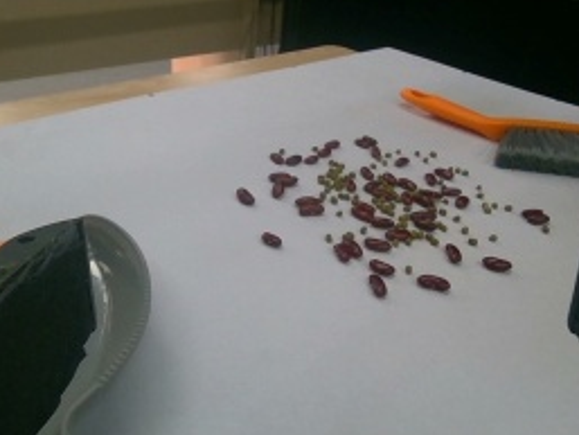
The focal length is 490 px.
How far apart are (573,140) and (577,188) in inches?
2.79

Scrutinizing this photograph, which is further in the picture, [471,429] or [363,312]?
[363,312]

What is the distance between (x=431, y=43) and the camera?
1045mm

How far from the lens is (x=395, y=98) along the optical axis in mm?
542

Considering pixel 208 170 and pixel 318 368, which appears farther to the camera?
pixel 208 170

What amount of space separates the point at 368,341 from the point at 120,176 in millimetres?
209

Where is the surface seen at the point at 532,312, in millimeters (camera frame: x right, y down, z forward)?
(130, 51, 262)

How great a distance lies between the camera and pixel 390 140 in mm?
440

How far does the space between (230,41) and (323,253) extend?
1.658 m

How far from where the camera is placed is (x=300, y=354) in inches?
8.69

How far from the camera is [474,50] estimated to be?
37.38 inches

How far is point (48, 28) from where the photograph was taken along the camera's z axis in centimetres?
140.9

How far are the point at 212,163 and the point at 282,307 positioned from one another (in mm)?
162

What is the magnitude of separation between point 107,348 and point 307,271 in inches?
4.55

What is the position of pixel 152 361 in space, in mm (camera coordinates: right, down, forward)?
(-59, 62, 208)

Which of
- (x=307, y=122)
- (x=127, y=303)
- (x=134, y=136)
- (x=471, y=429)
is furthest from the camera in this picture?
(x=307, y=122)

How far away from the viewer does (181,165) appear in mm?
364

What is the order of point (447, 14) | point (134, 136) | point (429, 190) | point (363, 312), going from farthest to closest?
point (447, 14) > point (134, 136) > point (429, 190) > point (363, 312)

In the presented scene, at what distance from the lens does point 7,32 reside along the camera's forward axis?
1352 millimetres

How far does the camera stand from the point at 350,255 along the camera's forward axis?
0.286 meters

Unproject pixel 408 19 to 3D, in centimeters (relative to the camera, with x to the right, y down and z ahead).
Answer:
(26.2, -43.6, 108.7)

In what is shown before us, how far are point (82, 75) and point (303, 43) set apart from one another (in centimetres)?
69.8

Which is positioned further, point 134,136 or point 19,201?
point 134,136
